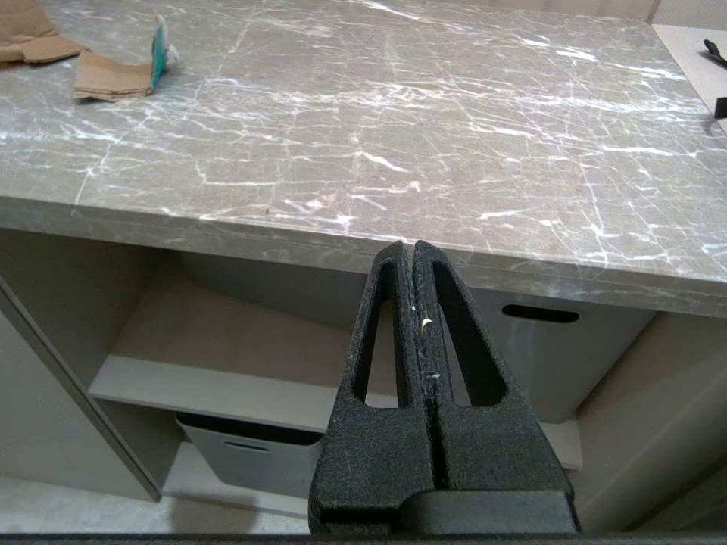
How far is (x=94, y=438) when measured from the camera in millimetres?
816

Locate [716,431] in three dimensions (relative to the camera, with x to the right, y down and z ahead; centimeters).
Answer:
(35.7, 16.2, 48.9)

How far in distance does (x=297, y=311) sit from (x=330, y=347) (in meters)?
0.081

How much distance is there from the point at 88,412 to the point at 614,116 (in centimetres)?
81.8

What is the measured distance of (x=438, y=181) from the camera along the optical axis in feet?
1.325

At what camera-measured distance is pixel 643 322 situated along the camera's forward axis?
529 mm

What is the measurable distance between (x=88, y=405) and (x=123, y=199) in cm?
50.9

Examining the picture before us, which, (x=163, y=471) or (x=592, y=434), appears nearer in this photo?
(x=592, y=434)

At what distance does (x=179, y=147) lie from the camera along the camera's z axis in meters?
0.428

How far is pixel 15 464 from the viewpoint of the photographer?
3.248ft

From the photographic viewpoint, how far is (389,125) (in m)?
0.462

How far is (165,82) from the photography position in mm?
509

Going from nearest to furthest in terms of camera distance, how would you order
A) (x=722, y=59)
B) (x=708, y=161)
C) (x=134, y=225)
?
1. (x=134, y=225)
2. (x=708, y=161)
3. (x=722, y=59)

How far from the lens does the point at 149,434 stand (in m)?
0.949

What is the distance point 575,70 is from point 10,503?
51.83 inches

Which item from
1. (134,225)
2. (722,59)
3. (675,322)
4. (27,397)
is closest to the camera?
(134,225)

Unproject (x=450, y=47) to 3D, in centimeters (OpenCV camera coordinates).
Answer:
(10.5, -27.4, 59.4)

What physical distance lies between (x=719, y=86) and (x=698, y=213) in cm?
26.4

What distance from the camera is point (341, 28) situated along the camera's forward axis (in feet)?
2.055

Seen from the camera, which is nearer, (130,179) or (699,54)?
(130,179)

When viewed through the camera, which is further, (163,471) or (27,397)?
(163,471)

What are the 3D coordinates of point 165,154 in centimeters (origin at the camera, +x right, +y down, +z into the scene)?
(-16.8, -10.1, 42.0)

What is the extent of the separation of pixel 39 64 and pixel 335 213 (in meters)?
0.404
